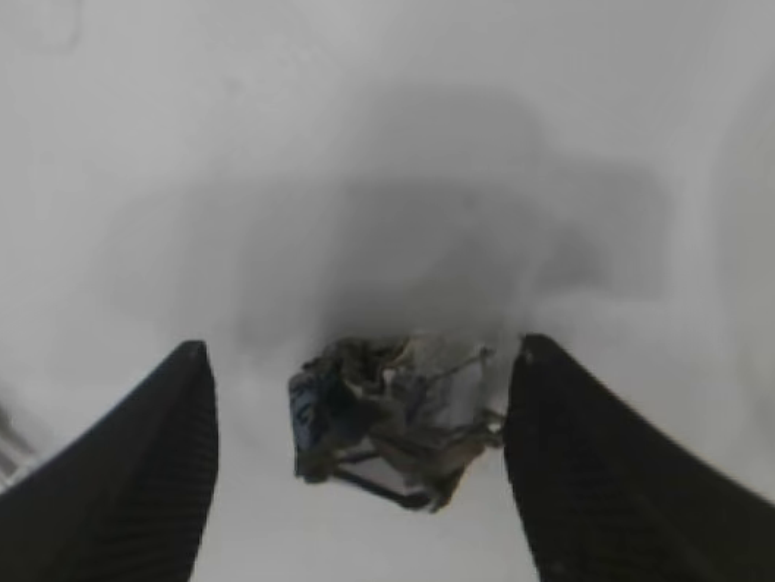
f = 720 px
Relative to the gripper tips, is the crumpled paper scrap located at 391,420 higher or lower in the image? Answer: Lower.
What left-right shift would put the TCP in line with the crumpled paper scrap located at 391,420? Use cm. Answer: Right by 0.5 cm.
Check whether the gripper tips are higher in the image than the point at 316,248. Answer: No.
